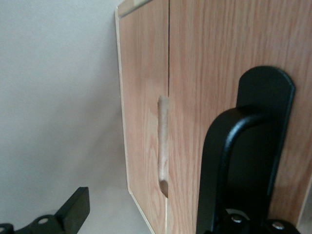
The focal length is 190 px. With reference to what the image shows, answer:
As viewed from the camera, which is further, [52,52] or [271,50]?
[52,52]

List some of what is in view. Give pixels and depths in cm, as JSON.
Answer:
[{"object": "top drawer", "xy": [204, 58], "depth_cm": 13.7}]

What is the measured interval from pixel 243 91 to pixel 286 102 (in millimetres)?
25

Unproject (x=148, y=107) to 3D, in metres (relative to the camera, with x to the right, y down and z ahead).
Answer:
(-0.010, -0.015, 0.234)

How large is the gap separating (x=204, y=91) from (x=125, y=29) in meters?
0.176

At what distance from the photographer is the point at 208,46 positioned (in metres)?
0.133

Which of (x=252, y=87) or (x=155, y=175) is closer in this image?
(x=252, y=87)

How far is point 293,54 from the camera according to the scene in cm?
8.7

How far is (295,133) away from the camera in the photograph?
91 millimetres

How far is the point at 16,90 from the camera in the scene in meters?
0.258

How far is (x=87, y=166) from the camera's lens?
33.9 centimetres

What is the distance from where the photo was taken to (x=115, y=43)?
0.979 feet

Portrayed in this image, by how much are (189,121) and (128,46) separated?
15.7 cm

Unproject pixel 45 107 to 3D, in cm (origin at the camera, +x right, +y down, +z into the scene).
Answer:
(-16.7, -1.8, 28.0)

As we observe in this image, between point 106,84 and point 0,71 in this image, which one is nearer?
point 0,71

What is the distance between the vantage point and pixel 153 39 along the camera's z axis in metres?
0.197

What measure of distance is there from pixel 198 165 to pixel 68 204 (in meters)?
0.101

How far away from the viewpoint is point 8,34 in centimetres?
23.7
